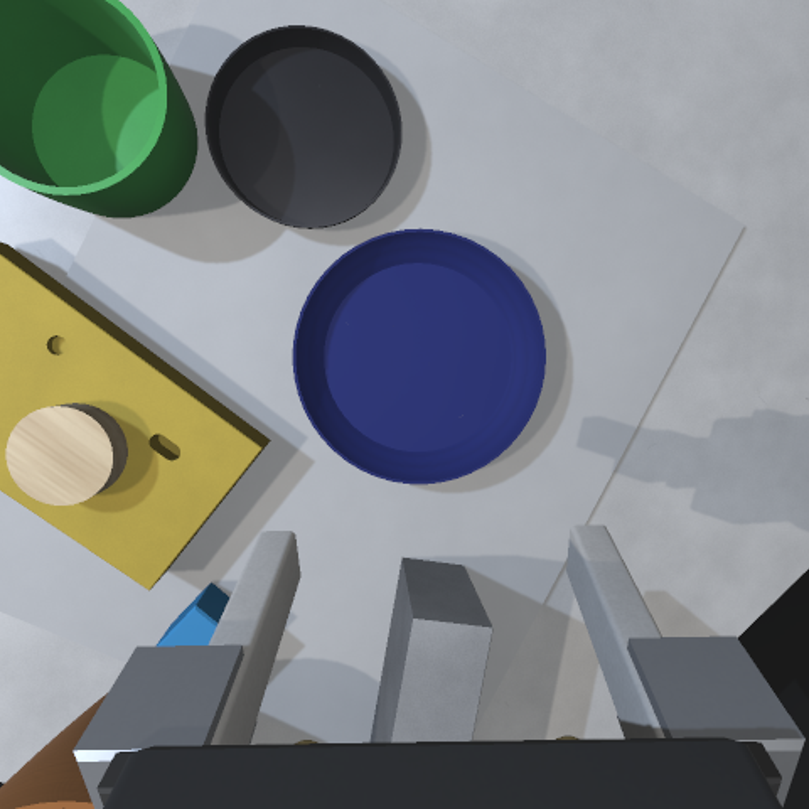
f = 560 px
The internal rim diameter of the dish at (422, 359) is 12.0 cm.
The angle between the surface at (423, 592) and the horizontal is 90 degrees.
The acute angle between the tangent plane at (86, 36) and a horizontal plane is 86 degrees.
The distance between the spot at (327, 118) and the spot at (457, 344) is 12.6 cm.
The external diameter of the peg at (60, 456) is 4.3 cm.
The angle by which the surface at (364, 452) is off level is 49 degrees.
